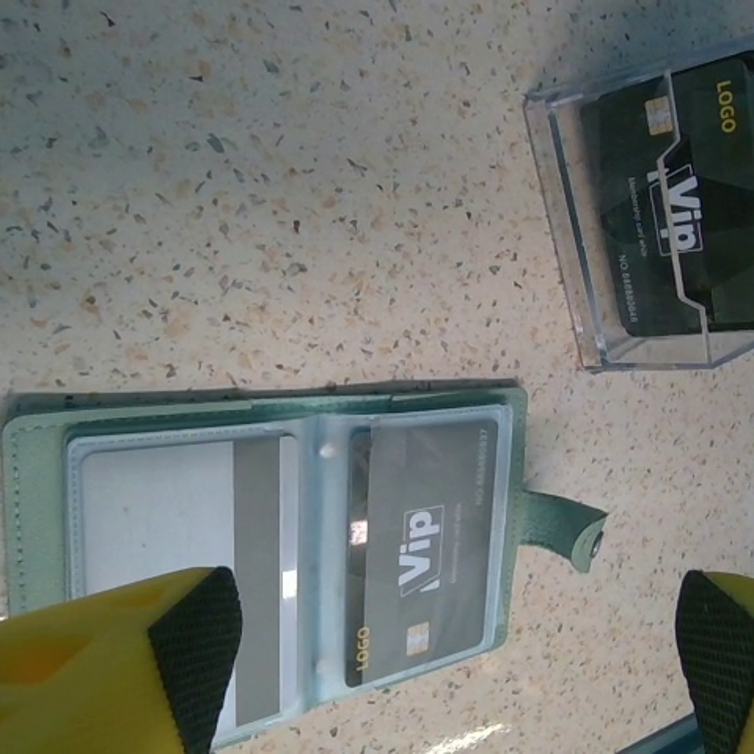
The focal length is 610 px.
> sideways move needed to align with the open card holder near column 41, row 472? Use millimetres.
left by 100mm
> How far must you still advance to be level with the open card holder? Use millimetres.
50mm
